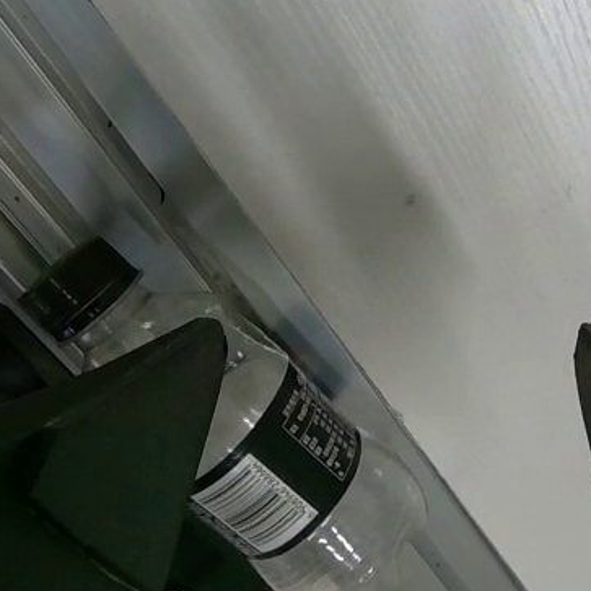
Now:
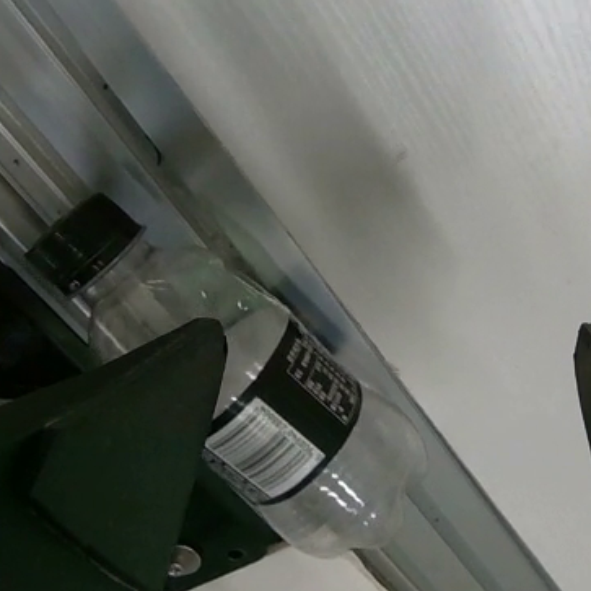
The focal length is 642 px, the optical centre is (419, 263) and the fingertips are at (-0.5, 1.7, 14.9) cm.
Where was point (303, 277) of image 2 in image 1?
[305, 320]
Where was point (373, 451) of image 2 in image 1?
[372, 502]
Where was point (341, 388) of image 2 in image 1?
[338, 442]
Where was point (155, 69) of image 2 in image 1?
[159, 108]
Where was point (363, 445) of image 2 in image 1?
[362, 495]
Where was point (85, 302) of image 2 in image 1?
[79, 347]
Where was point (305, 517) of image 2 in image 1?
[300, 570]
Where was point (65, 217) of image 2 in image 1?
[64, 259]
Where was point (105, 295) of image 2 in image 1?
[99, 342]
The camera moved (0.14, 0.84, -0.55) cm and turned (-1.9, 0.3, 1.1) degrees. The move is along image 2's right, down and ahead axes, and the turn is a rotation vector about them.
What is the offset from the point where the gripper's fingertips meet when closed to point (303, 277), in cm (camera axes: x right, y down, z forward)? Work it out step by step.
In image 1: (305, 320)
Lens distortion: small
Without the rotation = (305, 320) rotated by (1.9, -0.3, -1.1) degrees = (303, 301)
Shift in y = 301 - 277 = 24 px
Pixels from centre = 301 - 263 = 38 px
Depth = (focal length * move down - pixels from centre * move ahead) / shift = (642 * 0.84 - 38 * (-0.55)) / 24 = (539.28 - (-20.9)) / 24 = 560.18 / 24 = 23.3 cm
Right of the camera = (x - centre x) * depth / focal length = (303 - 419) * 23.3 / 642 = -4.2 cm
Down from the camera = (y - centre y) * depth / focal length = (277 - 263) * 23.3 / 642 = 0.5 cm
Offset = (right, down, depth) - fingertips = (-4.2, 0.5, 23.3) - (-0.5, 1.7, 14.9) = (-3.7, -1.2, 8.4) cm
Is that point where the fingertips would close? no
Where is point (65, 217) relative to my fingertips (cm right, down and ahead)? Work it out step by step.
In image 1: (64, 259)
Lens distortion: small
Without the rotation = (64, 259) rotated by (1.9, -0.3, -1.1) degrees = (59, 245)
Shift in y = 245 - 217 = 28 px
Pixels from centre = 245 - 263 = -18 px
Depth = (focal length * move down - pixels from centre * move ahead) / shift = (642 * 0.84 - (-18) * (-0.55)) / 28 = (539.28 - 9.9) / 28 = 529.38 / 28 = 18.9 cm
Right of the camera = (x - centre x) * depth / focal length = (65 - 419) * 18.9 / 642 = -10.4 cm
Down from the camera = (y - centre y) * depth / focal length = (217 - 263) * 18.9 / 642 = -1.4 cm
Offset = (right, down, depth) - fingertips = (-10.4, -1.4, 18.9) - (-0.5, 1.7, 14.9) = (-9.9, -3.1, 4.0) cm
Is that point where the fingertips would close? no
